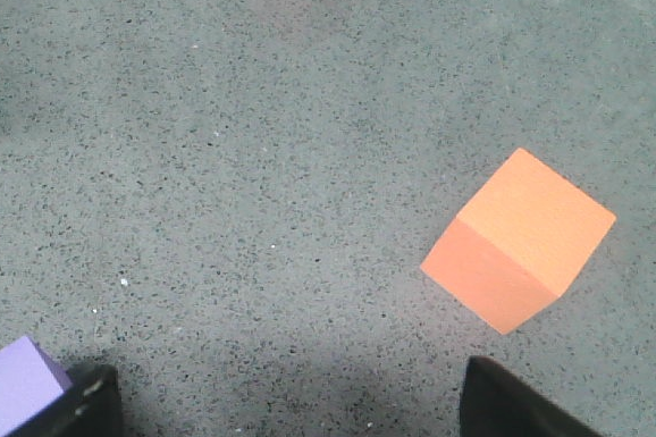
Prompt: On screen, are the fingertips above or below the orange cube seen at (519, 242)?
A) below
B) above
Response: A

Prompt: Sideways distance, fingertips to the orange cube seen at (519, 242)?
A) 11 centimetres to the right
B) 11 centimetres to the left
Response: A

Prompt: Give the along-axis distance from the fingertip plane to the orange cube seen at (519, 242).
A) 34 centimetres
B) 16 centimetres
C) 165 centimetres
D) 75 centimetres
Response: B

